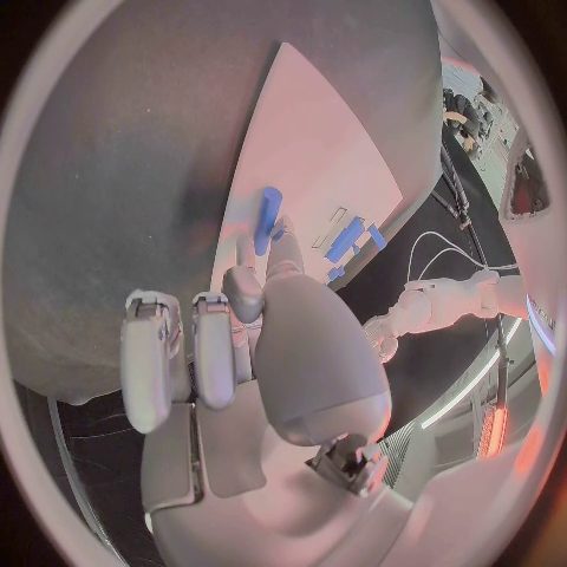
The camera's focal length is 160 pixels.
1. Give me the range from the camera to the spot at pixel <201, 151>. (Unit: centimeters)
6.9 centimeters
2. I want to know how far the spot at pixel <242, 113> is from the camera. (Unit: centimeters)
6.5 centimeters
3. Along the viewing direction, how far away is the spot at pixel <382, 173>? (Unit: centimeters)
16.4 centimeters
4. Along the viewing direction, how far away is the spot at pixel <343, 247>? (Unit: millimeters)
201 millimeters
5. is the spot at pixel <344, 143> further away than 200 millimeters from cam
nope
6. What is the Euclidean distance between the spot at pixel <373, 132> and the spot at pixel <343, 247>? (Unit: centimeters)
11.9 centimeters
